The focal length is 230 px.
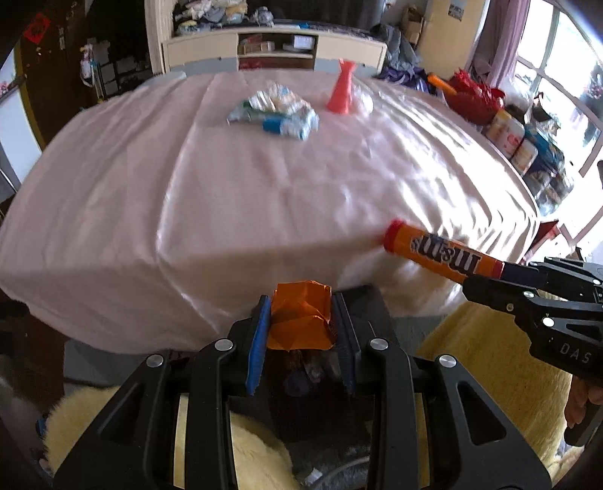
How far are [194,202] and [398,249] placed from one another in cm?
17.7

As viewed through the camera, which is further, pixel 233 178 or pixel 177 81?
pixel 177 81

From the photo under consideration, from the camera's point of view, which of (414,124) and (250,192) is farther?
(414,124)

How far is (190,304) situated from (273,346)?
13.8 centimetres

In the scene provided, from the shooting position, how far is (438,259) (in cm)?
14.5

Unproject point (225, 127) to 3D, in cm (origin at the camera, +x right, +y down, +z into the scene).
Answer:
(-10.1, -15.0, 26.5)

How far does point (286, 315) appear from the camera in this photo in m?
0.114

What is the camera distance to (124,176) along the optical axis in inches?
7.86

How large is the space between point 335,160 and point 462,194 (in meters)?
0.175

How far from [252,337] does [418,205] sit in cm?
21.0

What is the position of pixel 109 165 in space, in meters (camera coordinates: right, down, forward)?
(-0.250, -0.100, 0.210)

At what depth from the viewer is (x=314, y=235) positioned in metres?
0.183

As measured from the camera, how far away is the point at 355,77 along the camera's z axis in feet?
1.631

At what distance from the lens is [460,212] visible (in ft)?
0.735

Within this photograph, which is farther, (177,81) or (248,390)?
(177,81)

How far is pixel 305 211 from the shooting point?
0.196 metres

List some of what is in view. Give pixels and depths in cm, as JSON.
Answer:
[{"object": "red basket", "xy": [473, 101], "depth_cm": 40.3}, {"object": "pink cloth", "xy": [264, 196], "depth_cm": 20.1}, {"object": "crumpled orange wrapper", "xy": [302, 320], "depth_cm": 10.9}]

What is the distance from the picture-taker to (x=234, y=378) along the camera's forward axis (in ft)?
0.209
